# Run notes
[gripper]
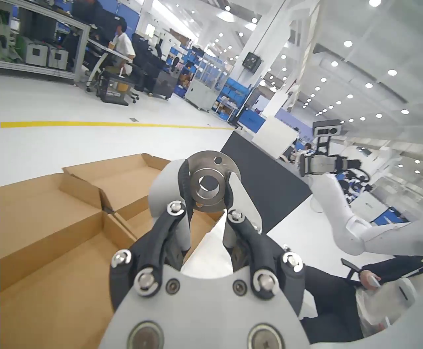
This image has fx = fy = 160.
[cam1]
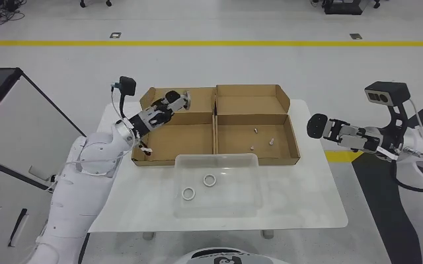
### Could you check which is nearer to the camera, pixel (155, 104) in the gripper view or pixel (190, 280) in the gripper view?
pixel (190, 280) in the gripper view

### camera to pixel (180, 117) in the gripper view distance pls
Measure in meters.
4.15

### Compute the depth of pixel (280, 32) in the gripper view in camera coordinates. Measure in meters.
4.95

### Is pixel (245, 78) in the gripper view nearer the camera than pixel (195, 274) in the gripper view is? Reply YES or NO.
NO

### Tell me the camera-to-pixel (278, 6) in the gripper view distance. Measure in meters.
4.63

